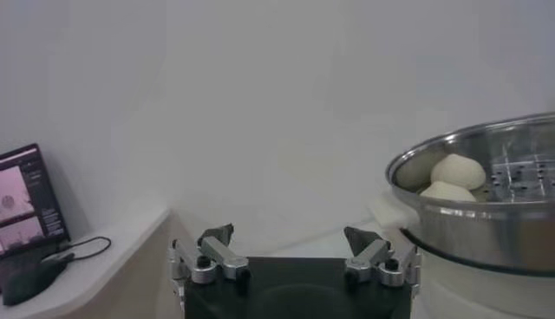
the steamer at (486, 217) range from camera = 26 cm
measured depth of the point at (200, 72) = 66 cm
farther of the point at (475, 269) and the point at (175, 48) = the point at (175, 48)
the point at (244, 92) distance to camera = 67 cm
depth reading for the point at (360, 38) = 65 cm
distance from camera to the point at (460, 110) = 67 cm
